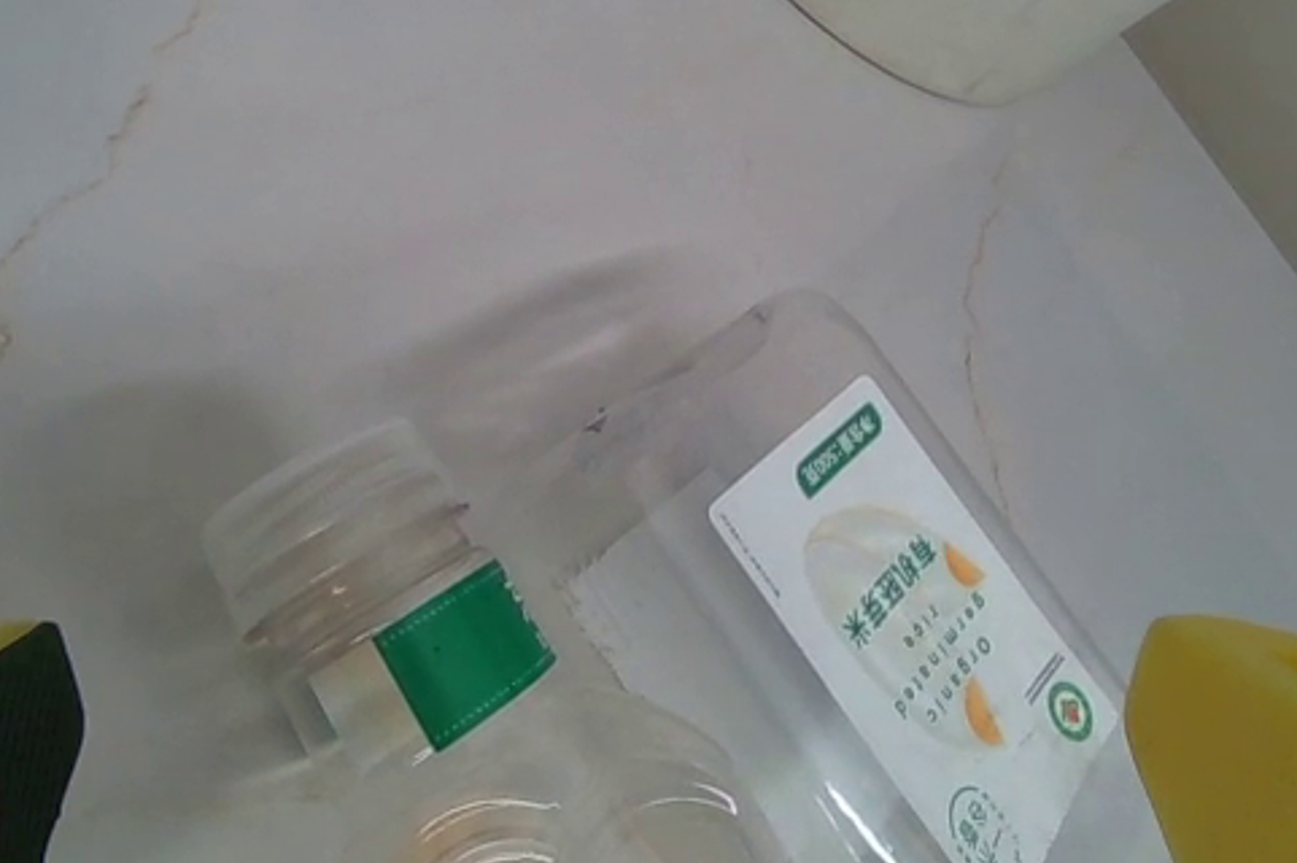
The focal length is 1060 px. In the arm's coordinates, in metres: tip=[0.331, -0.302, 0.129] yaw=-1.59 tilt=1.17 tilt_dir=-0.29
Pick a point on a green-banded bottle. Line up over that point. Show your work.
Green-banded bottle: pixel (421, 645)
Spot straight below the gripper: (243, 852)
Offset right in the image ≈ 0.010 m
Offset up in the image ≈ 0.021 m
Image right, in the arm's axes = (cos(yaw), sin(yaw)) = (cos(-1.59), sin(-1.59)) = (-0.019, -1.000)
Image up, in the arm's axes = (-sin(yaw), cos(yaw)) = (1.000, -0.019)
Move = offset right × image right + offset up × image up = 0.010 × (-0.019, -1.000) + 0.021 × (1.000, -0.019) = (0.021, -0.010) m
Target = tip + move = (0.331, -0.302) + (0.021, -0.010) = (0.352, -0.312) m
Distance to move = √(0.021² + (-0.010)²) = 0.023 m
Already lined up (within 0.02 m)? 0.023 ≥ 0.02, so no
